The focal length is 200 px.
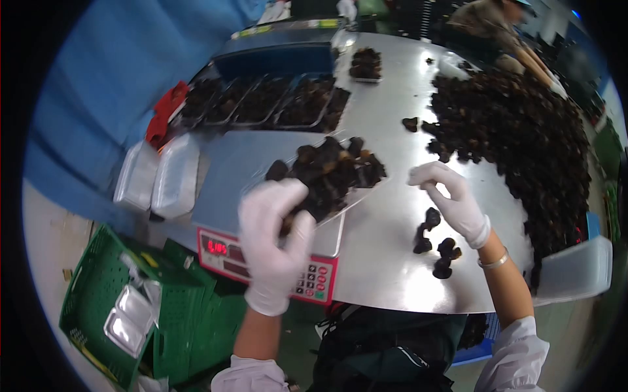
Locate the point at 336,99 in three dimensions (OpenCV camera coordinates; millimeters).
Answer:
(23, -285, 524)

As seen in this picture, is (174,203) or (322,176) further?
(174,203)

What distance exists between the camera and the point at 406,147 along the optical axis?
46.4cm

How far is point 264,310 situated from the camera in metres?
0.22

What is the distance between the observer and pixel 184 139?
471 mm

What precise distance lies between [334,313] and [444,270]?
40.9cm

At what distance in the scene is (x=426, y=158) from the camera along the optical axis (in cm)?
44.4

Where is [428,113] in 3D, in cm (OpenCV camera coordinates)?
(28.9, -24.8, 49.2)

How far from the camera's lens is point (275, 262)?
18.8cm

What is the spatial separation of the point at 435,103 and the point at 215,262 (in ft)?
2.38

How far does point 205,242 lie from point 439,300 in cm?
50.2

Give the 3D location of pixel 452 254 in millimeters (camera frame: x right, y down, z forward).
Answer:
(261, 116, 353)

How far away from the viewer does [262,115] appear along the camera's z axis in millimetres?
487

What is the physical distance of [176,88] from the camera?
637 millimetres

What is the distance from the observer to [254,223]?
18.4 centimetres

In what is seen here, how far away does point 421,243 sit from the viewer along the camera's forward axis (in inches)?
14.69

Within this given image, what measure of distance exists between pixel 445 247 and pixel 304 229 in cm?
32.3

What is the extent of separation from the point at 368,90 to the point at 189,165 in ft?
1.92

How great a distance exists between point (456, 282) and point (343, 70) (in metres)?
0.72
